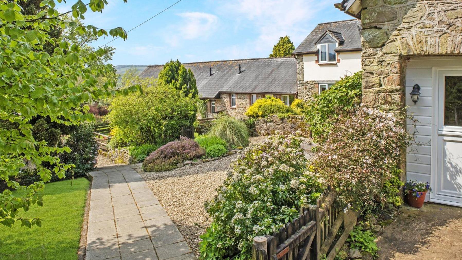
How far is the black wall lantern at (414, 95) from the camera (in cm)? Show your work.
Edges: (419, 85), (412, 101)
Physical span ~ 33.5 cm
Apparent span = sqrt((419 - 412)**2 + (101 - 85)**2) = 17 px
Focal length ~ 300 px
Distance from the camera = focal length * physical span / apparent span = 300 * 33.5 / 17 = 591.2 cm
